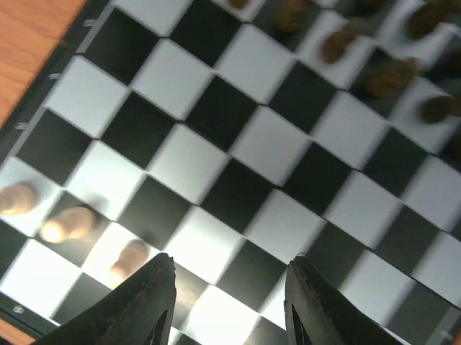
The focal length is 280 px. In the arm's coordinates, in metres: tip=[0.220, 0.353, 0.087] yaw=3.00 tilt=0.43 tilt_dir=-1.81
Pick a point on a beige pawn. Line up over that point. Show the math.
Beige pawn: at (74, 222)
Spot straight below the gripper: (230, 232)
Offset right in the picture ≈ -0.074 m
Offset up in the picture ≈ 0.010 m
Picture right, in the arm's axes = (cos(yaw), sin(yaw)) = (cos(3.00), sin(3.00)) = (-0.990, 0.141)
Picture up, in the arm's axes = (-sin(yaw), cos(yaw)) = (-0.141, -0.990)
Move = offset right · picture right + offset up · picture up = -0.074 · (-0.990, 0.141) + 0.010 · (-0.141, -0.990) = (0.072, -0.020) m
Target = tip + move = (0.220, 0.353) + (0.072, -0.020) = (0.292, 0.333) m
Length of the move = √(0.072² + (-0.020)²) = 0.075 m
Lined up to begin with (within 0.02 m)? 0.075 ≥ 0.02, so no
